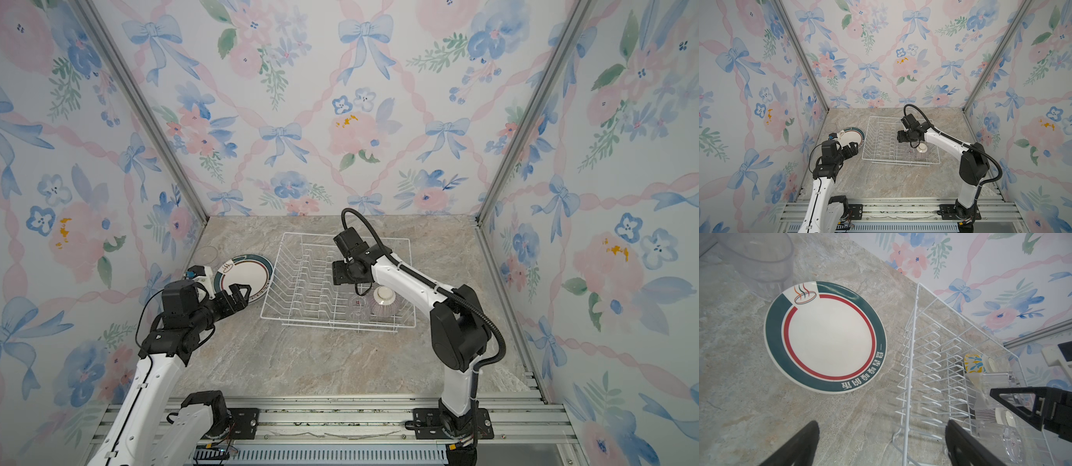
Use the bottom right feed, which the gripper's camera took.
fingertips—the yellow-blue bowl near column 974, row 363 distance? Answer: 442 mm.
